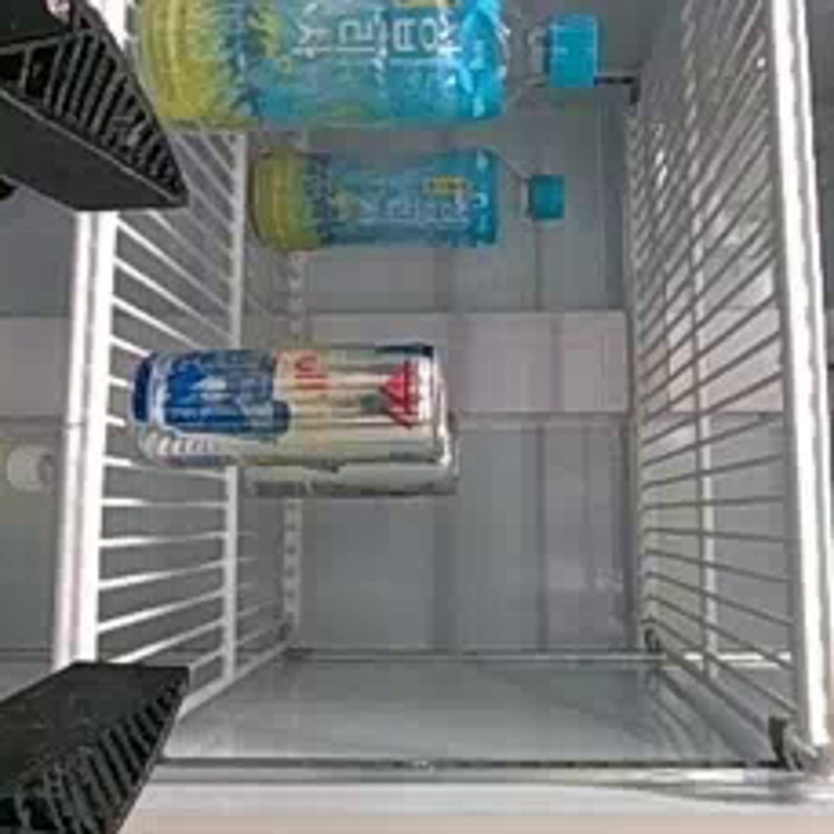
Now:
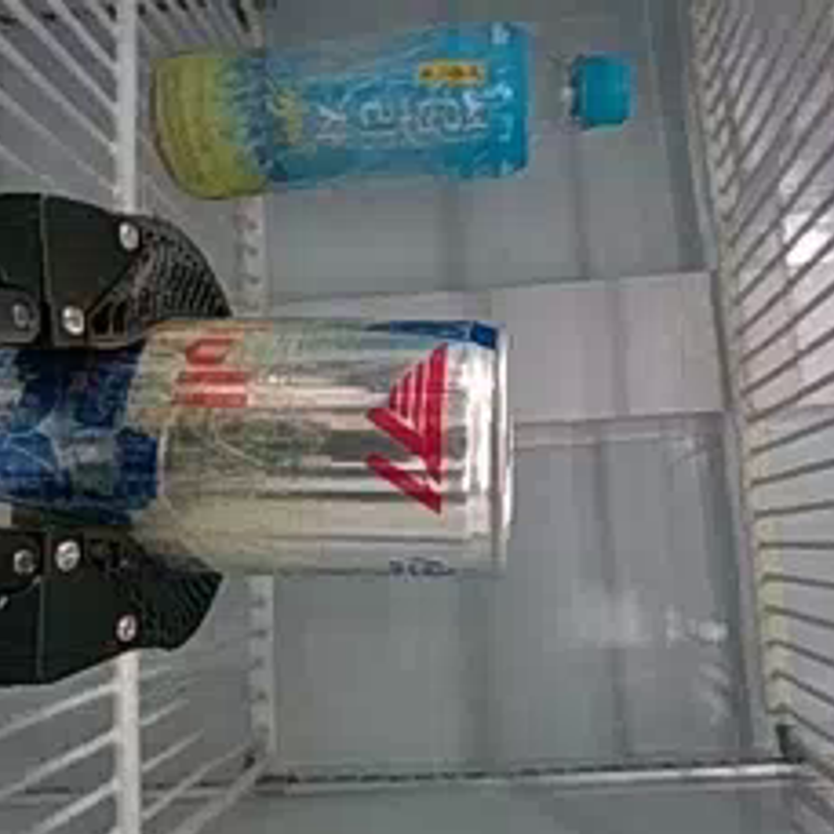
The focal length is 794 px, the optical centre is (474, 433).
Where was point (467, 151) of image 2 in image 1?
[456, 234]
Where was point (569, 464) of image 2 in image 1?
[519, 442]
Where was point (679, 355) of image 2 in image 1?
[599, 370]
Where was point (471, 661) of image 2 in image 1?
[439, 579]
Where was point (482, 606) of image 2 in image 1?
[449, 541]
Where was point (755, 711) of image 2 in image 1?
[635, 623]
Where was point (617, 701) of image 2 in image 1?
[540, 612]
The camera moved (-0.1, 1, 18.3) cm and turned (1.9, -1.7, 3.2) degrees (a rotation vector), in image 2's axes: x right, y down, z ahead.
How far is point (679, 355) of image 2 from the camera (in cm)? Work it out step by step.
Match in image 1: (599, 370)
Lens distortion: small
Corrected for the turn = (599, 370) rotated by (-1.9, 1.7, -3.2) degrees = (620, 389)
Shift in x = 620 - 679 = -59 px
Pixels from centre = 620 - 474 = 146 px
Depth = (focal length * move right - pixels from centre * move ahead) / shift = (794 * (-0.1) - 146 * 18.3) / (-59) = (-79.4 - 2671.8) / (-59) = -2751.2 / (-59) = 46.6 cm
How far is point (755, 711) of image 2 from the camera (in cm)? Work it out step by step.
Match in image 1: (635, 623)
Lens distortion: small
Corrected for the turn = (635, 623) rotated by (-1.9, 1.7, -3.2) degrees = (672, 642)
Shift in x = 672 - 755 = -83 px
Pixels from centre = 672 - 474 = 198 px
Depth = (focal length * move right - pixels from centre * move ahead) / shift = (794 * (-0.1) - 198 * 18.3) / (-83) = (-79.4 - 3623.4) / (-83) = -3702.8 / (-83) = 44.6 cm
